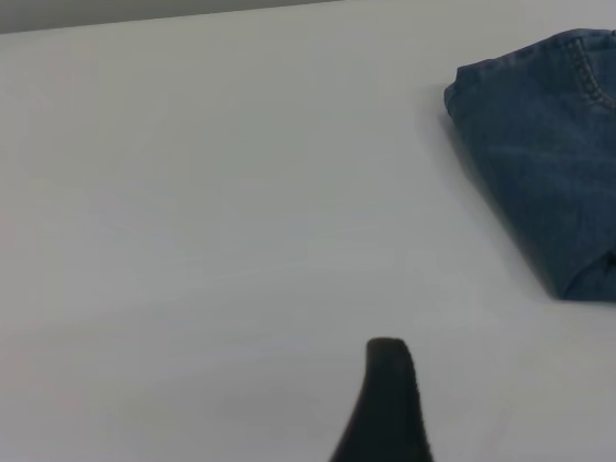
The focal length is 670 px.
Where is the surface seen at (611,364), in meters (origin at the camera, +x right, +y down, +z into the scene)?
(0.218, 0.096, 0.482)

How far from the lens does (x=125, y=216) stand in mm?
561

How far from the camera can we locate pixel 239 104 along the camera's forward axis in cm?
64.2

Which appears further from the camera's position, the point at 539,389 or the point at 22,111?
the point at 22,111

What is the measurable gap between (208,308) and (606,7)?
0.544m

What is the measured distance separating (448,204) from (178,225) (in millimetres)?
227

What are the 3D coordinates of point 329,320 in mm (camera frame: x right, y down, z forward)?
(16, 68, 504)

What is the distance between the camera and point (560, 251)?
0.513 metres

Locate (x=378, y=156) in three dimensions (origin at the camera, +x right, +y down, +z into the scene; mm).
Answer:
(63, -67, 601)

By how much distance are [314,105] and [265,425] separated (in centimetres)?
31.5

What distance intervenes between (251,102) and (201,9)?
19.6 centimetres

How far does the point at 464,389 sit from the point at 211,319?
191 millimetres

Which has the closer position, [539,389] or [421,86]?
[539,389]

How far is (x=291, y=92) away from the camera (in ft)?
2.140

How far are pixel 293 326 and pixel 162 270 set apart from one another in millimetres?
115

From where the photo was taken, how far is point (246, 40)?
69.8cm

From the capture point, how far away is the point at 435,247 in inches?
21.35

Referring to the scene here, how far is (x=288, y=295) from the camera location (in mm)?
517

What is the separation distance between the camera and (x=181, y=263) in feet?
1.744

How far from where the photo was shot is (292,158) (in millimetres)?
600
